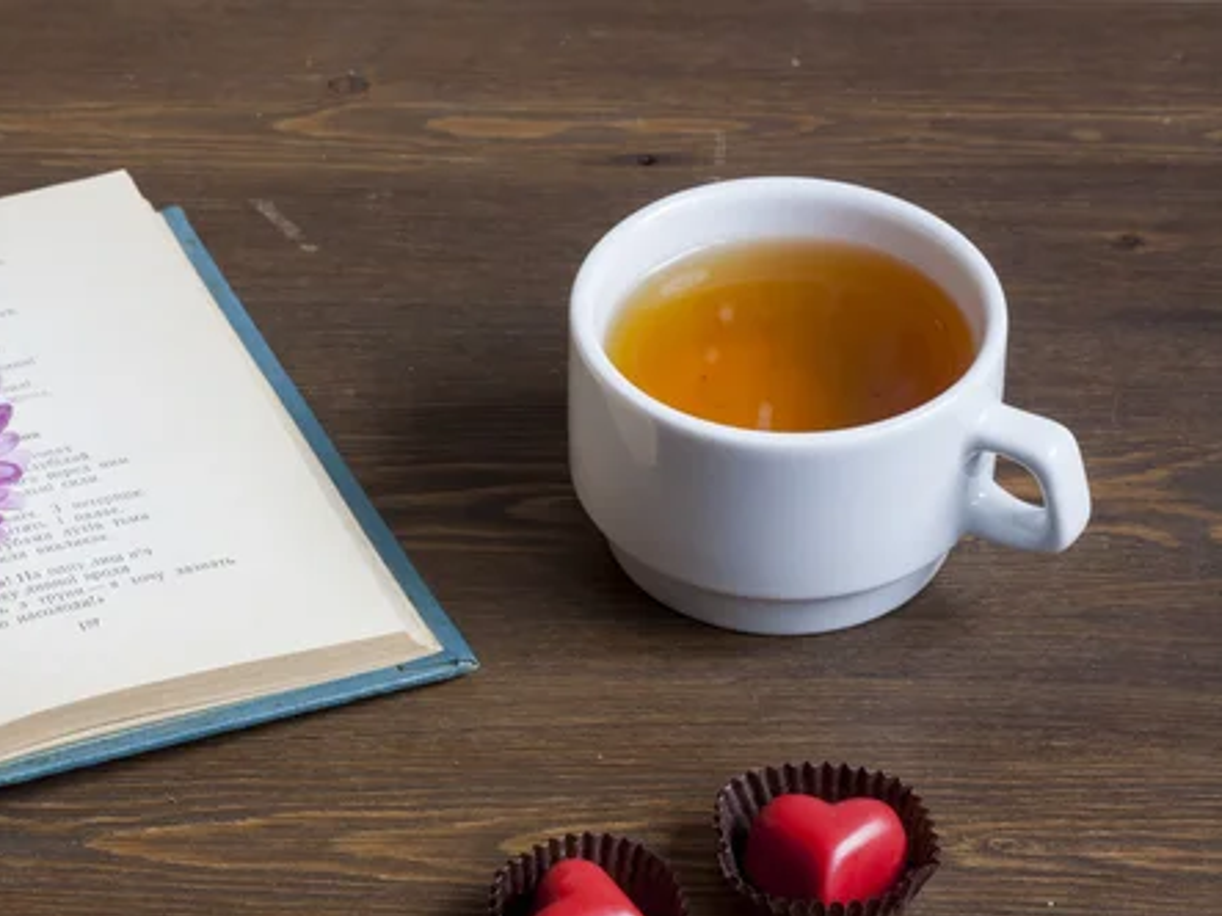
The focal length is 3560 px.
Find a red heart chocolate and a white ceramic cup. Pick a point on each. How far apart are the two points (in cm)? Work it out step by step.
Red heart chocolate: pixel (826, 848), depth ≈ 64.0 cm
White ceramic cup: pixel (801, 486), depth ≈ 66.7 cm
Difference in the image plane ≈ 6.5 cm
Depth difference = 66.7 − 64.0 = 2.7 cm
Straight-line distance = √(difference in the image plane² + depth difference²) = √(6.5² + 2.7²) = 7.0 cm
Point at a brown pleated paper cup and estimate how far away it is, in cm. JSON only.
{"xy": [828, 790], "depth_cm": 67.0}
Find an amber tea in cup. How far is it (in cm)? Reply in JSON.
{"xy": [790, 335], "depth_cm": 71.2}
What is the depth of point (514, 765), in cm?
68.5
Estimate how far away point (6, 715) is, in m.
0.68
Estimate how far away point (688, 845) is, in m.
0.67
